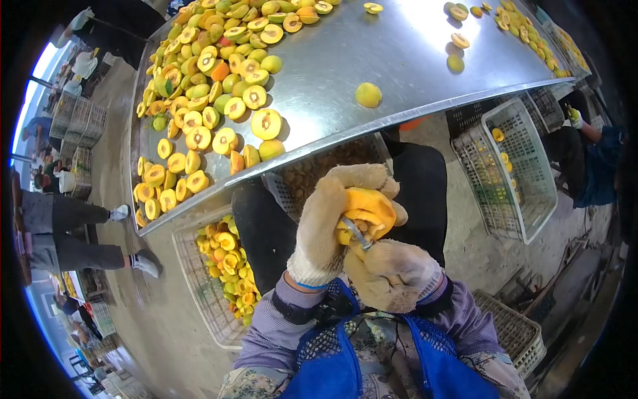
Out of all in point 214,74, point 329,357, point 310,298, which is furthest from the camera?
point 214,74

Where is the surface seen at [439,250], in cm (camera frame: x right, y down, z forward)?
(25.6, 12.8, 38.0)

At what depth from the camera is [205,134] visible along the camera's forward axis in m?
0.456

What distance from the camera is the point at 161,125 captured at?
50.5cm

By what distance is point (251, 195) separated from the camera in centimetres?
41.3

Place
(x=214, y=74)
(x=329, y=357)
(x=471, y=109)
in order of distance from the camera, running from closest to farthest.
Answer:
1. (x=329, y=357)
2. (x=214, y=74)
3. (x=471, y=109)

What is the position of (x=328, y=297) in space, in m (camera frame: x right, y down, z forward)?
(0.009, 0.149, 0.262)

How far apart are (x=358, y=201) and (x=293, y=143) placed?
0.327 m

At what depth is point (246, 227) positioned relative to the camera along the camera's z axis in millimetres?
394

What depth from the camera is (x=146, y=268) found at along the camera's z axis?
2.841ft

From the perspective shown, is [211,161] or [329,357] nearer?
[329,357]

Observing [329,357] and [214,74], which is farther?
[214,74]

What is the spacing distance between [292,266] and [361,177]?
4.87 inches

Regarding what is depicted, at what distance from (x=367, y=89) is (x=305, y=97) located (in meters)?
0.148

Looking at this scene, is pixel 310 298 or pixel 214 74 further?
pixel 214 74

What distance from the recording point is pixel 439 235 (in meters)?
0.377

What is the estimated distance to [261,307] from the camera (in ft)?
0.798

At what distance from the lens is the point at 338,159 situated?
730 mm

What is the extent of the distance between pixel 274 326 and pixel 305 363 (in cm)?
7.6

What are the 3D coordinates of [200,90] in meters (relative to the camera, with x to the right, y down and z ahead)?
(-0.345, -0.288, 0.453)

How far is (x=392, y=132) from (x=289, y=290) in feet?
2.344

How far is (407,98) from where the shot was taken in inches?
16.85

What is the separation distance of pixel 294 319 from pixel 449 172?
0.821 m
